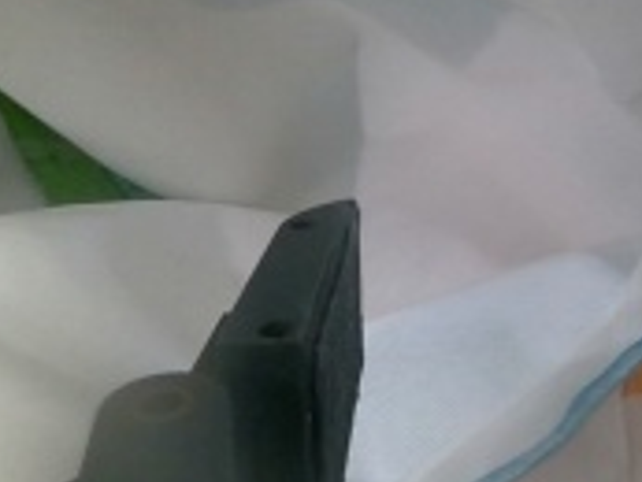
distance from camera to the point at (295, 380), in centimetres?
It's 7.3 centimetres away.

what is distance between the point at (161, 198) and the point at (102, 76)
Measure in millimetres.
Straight line: 40 millimetres.

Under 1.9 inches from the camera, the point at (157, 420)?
Nope.

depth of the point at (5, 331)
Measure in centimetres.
I'd say 21.6 centimetres.

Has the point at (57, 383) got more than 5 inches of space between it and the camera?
Yep.

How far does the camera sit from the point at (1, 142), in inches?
The depth is 11.6 inches.

